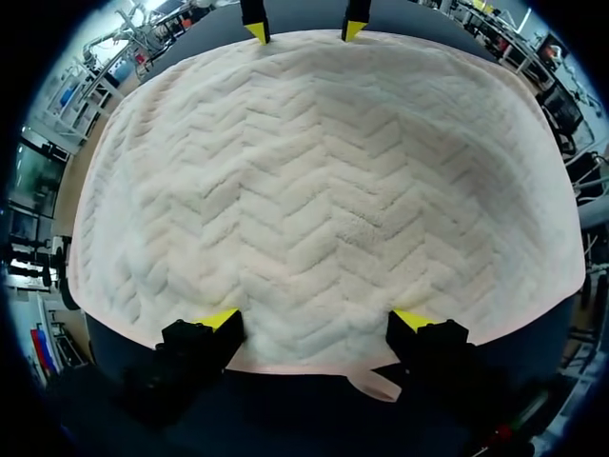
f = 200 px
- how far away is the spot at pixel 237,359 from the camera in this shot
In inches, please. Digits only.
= 3.7
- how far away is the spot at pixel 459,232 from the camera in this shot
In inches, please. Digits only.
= 3.9
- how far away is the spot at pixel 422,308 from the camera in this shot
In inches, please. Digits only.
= 3.7
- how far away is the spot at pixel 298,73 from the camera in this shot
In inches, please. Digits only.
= 5.0
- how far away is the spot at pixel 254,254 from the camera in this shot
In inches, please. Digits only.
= 4.1
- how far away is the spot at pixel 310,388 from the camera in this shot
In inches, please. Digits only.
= 3.4
